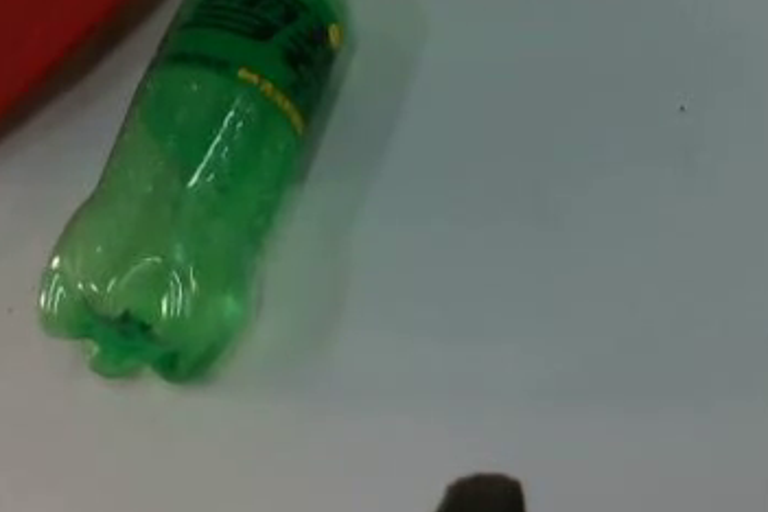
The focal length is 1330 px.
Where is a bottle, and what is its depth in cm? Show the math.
Location: (154, 265)
Endpoints: (141, 83), (299, 165)
Apparent size = sqrt((299 - 141)^2 + (165 - 83)^2) = 178 px
Physical size ≈ 6.2 cm
Depth = focal length * physical size / apparent size = 1330 * 6.2 / 178 = 46.3 cm
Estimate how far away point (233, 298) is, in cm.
46.3
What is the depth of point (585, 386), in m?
0.453
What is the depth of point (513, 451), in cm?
43.8
